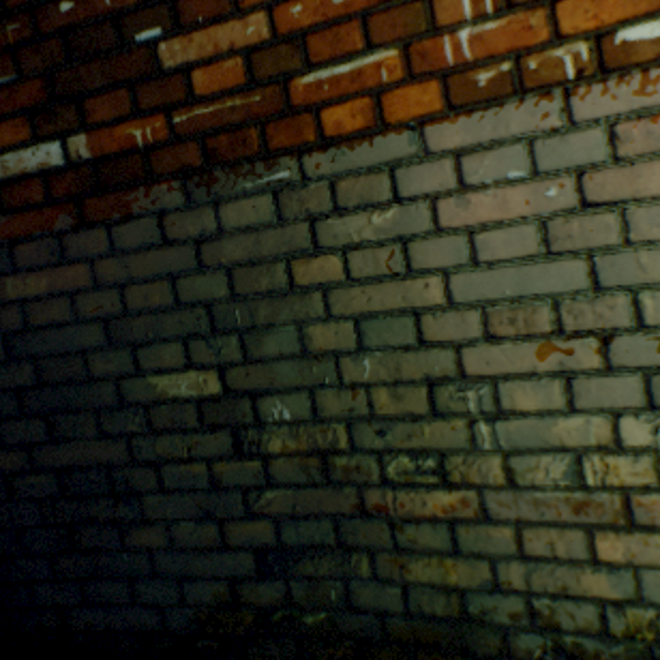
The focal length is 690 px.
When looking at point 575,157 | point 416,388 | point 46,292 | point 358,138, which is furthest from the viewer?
point 46,292

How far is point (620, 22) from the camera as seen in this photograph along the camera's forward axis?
4.89 ft

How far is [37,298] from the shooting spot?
79.4 inches

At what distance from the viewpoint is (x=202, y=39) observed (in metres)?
1.75

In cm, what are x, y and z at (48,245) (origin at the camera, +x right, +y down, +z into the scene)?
(-87, -26, 197)

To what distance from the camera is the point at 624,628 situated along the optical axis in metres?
1.82

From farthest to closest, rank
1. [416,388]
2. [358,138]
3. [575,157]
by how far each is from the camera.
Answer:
[416,388] → [358,138] → [575,157]

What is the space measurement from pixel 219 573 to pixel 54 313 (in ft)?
3.07

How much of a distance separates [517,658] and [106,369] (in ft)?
4.43

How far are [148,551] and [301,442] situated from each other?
0.63 meters

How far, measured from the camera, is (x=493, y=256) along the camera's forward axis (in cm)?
170

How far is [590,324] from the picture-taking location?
1.68m

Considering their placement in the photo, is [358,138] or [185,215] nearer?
[358,138]

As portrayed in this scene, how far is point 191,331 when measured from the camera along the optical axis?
1954 mm

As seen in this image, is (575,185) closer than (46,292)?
Yes

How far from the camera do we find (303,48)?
1.70 m

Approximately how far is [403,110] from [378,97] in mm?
71

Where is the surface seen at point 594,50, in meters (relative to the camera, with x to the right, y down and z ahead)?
(0.55, -0.60, 1.53)

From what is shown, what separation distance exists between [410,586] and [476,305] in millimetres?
797

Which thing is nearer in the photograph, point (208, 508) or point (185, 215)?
point (185, 215)

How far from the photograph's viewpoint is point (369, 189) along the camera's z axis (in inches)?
68.8

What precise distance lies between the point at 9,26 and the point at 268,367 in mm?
1241

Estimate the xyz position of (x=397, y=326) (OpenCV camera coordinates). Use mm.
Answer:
(158, -14, 1816)
